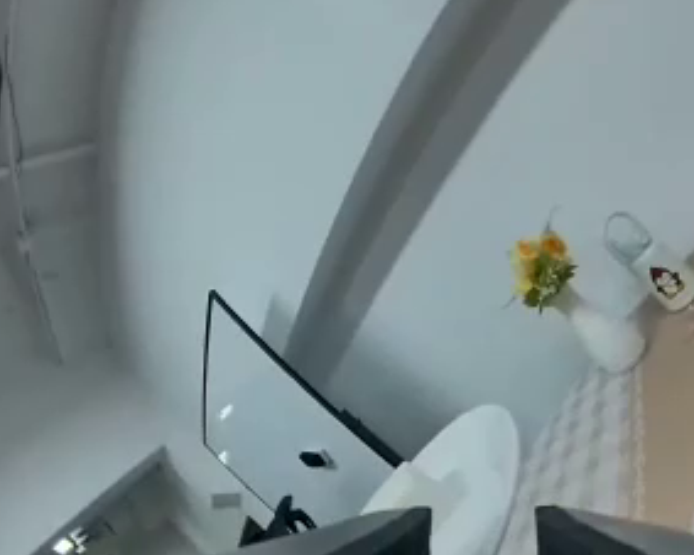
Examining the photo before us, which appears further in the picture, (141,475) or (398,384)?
(141,475)

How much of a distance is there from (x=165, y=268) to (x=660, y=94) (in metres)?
1.970

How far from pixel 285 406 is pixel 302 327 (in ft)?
0.960

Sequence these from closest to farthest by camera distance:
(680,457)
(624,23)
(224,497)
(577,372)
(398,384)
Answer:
(680,457), (624,23), (577,372), (398,384), (224,497)

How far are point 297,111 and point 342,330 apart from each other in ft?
2.414

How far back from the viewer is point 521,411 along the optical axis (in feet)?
3.301

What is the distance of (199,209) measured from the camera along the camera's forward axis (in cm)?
145.0

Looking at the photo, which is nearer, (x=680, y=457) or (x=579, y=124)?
(x=680, y=457)

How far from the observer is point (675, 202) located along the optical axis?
578 mm

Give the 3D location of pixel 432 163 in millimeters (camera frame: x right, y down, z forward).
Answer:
(210, -300, 939)

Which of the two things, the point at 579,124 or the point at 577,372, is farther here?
the point at 577,372

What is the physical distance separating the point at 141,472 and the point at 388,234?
268.4cm

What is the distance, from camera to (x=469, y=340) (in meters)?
1.042

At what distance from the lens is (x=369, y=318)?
49.58 inches

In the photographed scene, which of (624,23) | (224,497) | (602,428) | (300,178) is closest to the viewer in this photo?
(602,428)

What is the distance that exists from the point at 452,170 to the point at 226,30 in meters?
0.817

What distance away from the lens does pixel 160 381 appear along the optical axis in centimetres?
260.0

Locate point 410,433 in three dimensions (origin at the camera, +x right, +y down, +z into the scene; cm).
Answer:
(22.5, 60.4, 134.8)

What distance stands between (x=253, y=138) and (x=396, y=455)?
1.015 metres

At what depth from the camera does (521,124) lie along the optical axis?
76.3 centimetres

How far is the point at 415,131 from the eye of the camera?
3.063 ft

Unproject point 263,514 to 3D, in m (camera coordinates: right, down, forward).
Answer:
(-0.711, 1.696, 2.504)

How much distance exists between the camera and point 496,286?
3.058 feet
